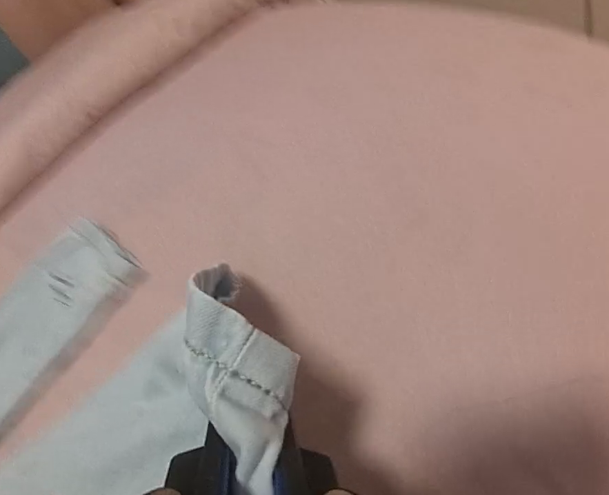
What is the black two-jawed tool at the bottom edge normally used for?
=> It is normally used for gripping and holding objects.
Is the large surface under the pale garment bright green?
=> No, the surface is pink.
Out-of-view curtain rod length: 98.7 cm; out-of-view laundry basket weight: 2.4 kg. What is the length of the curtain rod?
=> The curtain rod is 98.7 cm long.
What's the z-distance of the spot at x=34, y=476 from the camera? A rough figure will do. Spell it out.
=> Seventeen centimetres
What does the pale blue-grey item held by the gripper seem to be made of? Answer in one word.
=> Fabric
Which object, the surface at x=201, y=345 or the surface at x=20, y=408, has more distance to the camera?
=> The surface at x=20, y=408
